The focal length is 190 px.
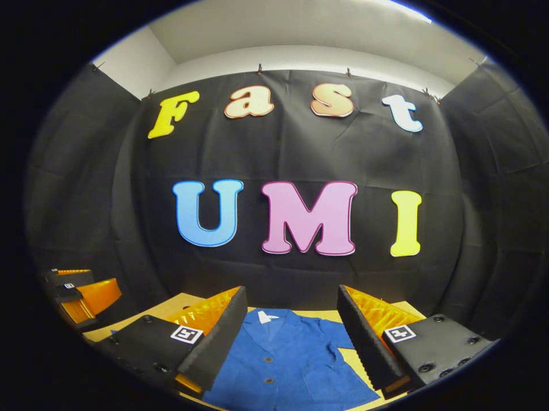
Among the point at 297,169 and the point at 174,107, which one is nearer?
the point at 297,169

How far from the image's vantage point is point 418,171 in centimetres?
64.0

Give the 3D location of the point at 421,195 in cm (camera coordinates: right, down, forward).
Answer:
(64.5, -5.6, 62.3)

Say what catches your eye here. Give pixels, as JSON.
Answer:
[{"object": "shirt", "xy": [283, 359]}]

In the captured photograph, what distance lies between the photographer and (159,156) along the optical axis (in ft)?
2.71

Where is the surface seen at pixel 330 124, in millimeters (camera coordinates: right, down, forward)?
(248, -421, 735)

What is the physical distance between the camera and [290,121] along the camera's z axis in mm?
749

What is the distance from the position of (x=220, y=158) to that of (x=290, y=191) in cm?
35.7

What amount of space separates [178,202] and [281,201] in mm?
486

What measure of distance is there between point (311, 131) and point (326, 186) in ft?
0.97

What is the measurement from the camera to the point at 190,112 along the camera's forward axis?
2.726 ft

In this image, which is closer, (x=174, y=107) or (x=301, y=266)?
(x=301, y=266)

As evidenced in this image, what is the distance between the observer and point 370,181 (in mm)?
668

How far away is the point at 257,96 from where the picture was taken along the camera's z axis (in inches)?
31.25

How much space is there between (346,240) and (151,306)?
107.1 centimetres

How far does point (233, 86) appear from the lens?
0.82 metres

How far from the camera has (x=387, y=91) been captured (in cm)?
73.0
